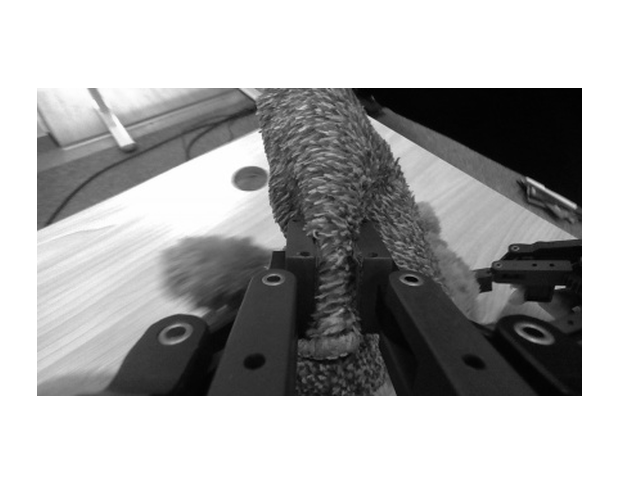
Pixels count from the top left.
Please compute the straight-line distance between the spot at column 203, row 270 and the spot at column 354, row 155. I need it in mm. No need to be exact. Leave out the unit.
243
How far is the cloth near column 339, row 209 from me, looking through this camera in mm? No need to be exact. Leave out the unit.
97
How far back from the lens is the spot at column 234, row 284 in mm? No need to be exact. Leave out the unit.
294
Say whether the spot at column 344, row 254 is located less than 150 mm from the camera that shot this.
yes
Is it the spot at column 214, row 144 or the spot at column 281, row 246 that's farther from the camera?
spot at column 214, row 144
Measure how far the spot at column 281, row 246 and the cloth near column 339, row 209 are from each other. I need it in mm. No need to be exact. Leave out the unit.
232
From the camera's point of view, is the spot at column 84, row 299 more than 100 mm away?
yes
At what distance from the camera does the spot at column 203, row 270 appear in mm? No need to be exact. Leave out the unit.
302
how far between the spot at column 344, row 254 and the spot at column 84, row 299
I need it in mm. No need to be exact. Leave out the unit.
307
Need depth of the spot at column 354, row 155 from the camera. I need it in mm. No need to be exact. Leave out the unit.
109
